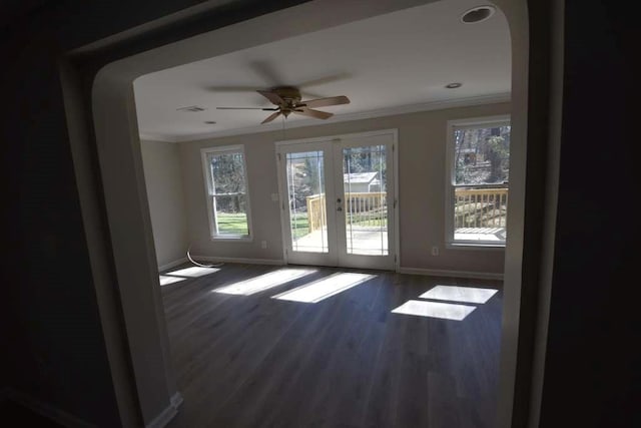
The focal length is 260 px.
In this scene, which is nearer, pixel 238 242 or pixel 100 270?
pixel 100 270

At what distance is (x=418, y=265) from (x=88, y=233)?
3742 mm

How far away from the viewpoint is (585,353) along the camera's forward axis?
0.72 meters

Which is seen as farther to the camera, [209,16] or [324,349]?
[324,349]

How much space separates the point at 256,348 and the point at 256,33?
2345 mm

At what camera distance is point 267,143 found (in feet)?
14.6

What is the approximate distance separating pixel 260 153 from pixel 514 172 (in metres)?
4.09

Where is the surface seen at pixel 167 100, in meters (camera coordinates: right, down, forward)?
(-1.60, -1.18, 2.76)

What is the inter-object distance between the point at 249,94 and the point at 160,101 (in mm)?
968

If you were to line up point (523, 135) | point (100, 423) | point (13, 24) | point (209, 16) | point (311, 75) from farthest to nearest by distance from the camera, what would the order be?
point (311, 75) → point (100, 423) → point (13, 24) → point (209, 16) → point (523, 135)

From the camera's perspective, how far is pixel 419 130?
3.65 m

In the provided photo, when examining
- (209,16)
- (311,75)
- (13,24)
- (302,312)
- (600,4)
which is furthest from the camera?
(302,312)

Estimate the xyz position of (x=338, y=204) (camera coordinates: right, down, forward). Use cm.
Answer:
(28, -14, 419)

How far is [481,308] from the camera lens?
2.85m

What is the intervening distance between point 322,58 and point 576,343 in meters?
2.10

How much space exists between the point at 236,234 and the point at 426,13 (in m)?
4.41

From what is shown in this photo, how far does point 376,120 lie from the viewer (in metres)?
3.83

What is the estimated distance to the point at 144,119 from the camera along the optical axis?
137 inches

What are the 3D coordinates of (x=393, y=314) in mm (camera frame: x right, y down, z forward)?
(779, 1075, 2834)

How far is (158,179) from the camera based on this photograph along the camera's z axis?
4664 mm

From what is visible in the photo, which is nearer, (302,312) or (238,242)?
(302,312)

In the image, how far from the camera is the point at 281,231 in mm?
4594

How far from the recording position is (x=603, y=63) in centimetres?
62
